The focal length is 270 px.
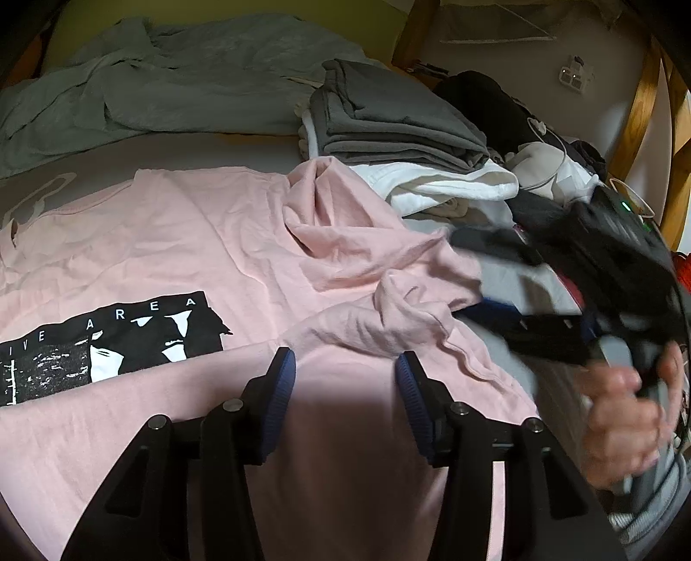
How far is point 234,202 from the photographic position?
176mm

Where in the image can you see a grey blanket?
(173, 78)

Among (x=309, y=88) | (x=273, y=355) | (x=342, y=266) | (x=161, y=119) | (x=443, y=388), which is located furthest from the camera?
(x=309, y=88)

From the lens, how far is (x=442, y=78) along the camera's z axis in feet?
2.48

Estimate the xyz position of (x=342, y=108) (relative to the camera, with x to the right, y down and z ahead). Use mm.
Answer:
(-1, -152, 188)

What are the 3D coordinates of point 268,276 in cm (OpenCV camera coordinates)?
(-4.1, -0.6, 14.0)

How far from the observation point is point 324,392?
10.4 centimetres

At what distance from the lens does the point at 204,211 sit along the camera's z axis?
0.16 meters

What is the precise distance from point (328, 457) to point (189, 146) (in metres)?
0.36

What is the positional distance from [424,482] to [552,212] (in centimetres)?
42.4

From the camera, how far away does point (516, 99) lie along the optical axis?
1.898 ft

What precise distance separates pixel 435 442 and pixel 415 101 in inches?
10.63

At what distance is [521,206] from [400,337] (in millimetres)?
368

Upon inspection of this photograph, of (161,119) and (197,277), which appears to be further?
(161,119)

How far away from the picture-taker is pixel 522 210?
13.02 inches

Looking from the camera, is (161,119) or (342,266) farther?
(161,119)

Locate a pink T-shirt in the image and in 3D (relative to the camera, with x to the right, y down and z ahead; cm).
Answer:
[182,242], at (-10.0, -2.7, 14.0)

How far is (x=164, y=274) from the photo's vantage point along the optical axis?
122 millimetres

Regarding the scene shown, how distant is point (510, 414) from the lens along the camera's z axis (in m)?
0.10
